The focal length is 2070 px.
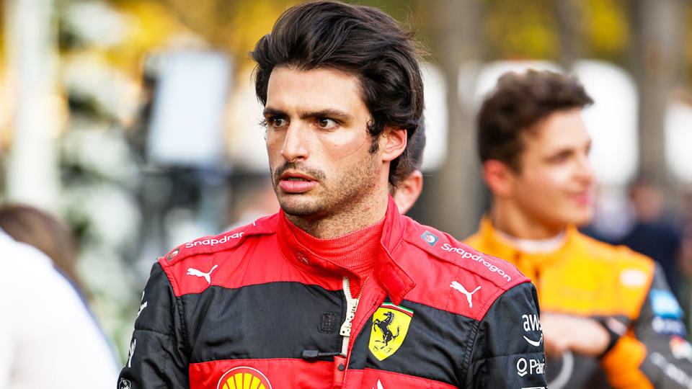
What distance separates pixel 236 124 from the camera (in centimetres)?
4100

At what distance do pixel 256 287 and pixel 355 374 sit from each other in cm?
50

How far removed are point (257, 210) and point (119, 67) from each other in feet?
8.73

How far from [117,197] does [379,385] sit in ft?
49.9

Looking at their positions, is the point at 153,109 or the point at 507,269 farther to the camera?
the point at 153,109

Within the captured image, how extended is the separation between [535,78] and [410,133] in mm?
3534

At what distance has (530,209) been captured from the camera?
9969 mm

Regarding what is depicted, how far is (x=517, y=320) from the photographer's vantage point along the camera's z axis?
608 centimetres

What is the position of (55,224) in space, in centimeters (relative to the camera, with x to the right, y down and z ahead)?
(-160, 17, 1141)

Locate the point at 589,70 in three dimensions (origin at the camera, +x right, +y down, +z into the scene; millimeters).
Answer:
(5253, -2685, 44625)

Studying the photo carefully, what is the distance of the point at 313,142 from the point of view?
6.15m

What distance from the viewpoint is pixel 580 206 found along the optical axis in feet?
32.1

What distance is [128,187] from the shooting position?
21234 mm

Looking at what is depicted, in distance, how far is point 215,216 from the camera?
68.4ft

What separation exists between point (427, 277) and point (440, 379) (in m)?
0.43

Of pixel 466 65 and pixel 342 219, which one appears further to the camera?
pixel 466 65

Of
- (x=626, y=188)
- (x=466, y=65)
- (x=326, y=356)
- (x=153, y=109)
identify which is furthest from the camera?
(x=626, y=188)

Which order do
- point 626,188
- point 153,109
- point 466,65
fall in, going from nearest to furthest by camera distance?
point 153,109 < point 466,65 < point 626,188

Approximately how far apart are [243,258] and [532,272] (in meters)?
3.47

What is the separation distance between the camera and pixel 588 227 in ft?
84.3

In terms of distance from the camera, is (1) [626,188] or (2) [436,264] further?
(1) [626,188]

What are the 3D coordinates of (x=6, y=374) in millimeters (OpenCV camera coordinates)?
(-1213, 643, 7395)

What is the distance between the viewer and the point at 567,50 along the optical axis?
3622 cm
